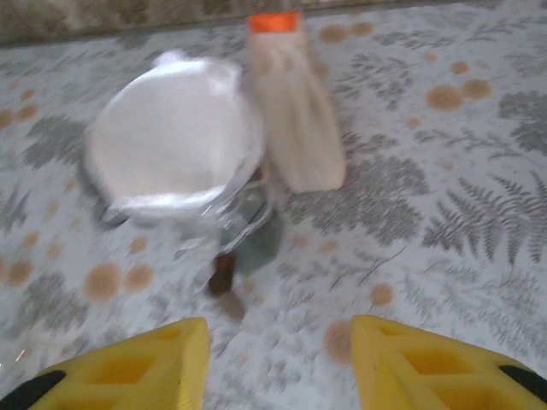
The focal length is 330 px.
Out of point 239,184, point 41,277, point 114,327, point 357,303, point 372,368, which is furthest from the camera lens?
point 41,277

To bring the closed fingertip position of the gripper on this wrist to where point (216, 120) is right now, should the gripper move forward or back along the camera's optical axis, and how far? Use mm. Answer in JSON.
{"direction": "forward", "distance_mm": 104}

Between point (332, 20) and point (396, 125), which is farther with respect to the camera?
point (332, 20)

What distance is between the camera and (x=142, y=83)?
0.705 feet

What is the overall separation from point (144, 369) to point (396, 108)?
1.330 feet

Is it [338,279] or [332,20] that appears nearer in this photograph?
[338,279]

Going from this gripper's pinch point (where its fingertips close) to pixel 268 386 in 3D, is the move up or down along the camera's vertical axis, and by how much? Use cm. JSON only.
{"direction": "down", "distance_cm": 12.6}

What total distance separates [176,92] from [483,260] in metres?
0.308

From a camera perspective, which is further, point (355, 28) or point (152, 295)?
point (355, 28)

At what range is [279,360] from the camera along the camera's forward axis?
0.993 feet

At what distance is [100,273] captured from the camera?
36.2 cm

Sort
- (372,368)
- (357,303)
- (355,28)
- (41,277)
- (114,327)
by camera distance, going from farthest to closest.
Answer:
(355,28) → (41,277) → (114,327) → (357,303) → (372,368)

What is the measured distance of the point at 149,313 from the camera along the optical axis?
0.336m

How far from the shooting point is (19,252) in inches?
15.22

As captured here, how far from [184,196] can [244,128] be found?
0.165ft

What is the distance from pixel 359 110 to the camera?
1.343ft

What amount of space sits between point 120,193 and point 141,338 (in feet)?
0.410

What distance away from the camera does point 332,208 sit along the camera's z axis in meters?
0.359

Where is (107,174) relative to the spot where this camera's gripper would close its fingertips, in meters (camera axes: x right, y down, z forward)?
(-0.097, -0.053, 0.095)

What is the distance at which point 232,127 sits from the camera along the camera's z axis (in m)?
0.190

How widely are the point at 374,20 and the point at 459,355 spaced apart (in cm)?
51.1

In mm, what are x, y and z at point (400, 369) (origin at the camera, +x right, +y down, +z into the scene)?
(24, 31, 63)

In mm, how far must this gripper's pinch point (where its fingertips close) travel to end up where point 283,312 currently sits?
237

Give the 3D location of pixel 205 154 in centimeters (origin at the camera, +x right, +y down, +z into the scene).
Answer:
(-4.2, -3.0, 20.1)

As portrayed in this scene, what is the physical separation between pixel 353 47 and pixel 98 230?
0.404 metres

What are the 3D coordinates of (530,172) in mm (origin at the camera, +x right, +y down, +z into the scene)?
(267, -33, 347)

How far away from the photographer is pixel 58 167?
43.4 centimetres
